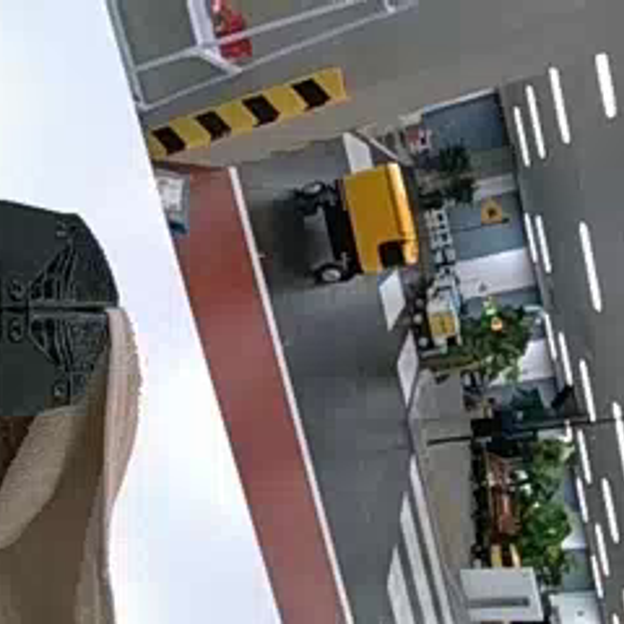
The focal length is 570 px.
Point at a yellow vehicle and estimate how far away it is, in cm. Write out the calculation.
Pixel: (362, 201)
Endpoints: (350, 176), (372, 272)
Size in the image = sqrt((372 - 350)**2 + (272 - 176)**2) = 98 px
True size ~ 70.0 cm
Distance from the camera = focal length * true size / size in the image = 570 * 70.0 / 98 = 407.1 cm
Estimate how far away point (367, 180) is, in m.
3.96
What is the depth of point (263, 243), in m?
3.27
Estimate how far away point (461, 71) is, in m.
2.02
